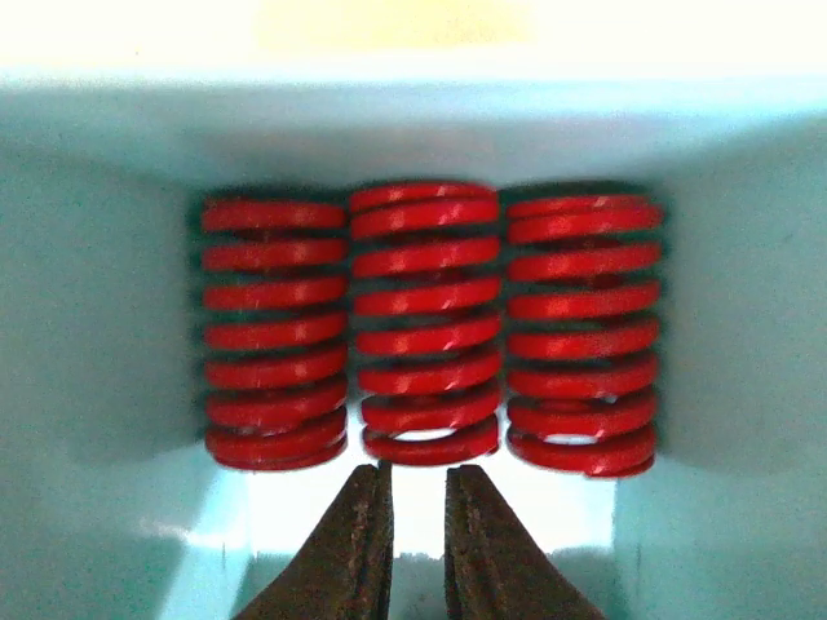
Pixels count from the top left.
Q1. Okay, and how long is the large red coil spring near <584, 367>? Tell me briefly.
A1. I'd say 48 mm.

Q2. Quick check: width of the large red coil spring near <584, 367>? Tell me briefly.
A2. Looks like 26 mm.

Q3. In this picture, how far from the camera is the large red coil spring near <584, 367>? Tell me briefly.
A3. The large red coil spring near <584, 367> sits about 90 mm away.

